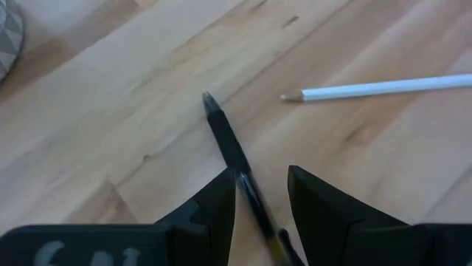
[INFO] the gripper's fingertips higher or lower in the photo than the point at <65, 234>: higher
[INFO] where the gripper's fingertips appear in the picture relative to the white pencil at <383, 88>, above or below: below
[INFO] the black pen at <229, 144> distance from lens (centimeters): 13
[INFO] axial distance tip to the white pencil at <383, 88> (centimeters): 5
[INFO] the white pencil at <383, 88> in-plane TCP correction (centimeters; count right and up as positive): 8, 3
